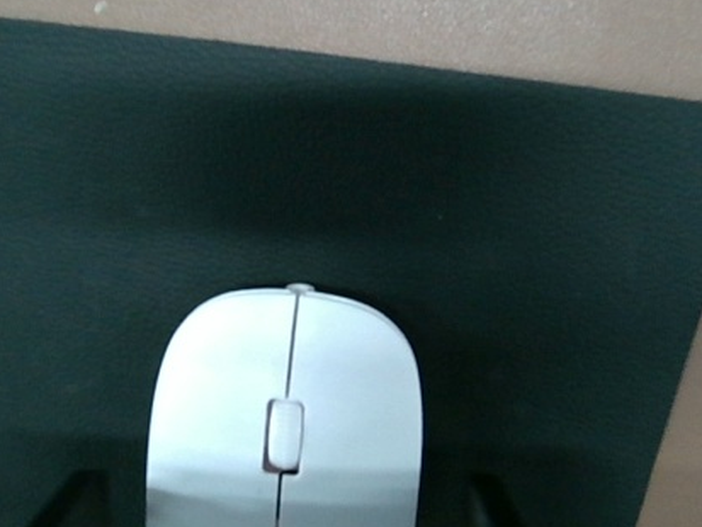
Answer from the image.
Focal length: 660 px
Compute the depth of the black mat seen at (561,271) in camera coordinates. In cm, please. No need to be exact. 14
How far from the camera would you say the spot at (345,60) is in cm? No need to be exact. 13
Depth reading at the spot at (89,184) in cm? No need to be exact. 14
depth of the mouse seen at (283,466)
In cm, please. No need to be exact. 15
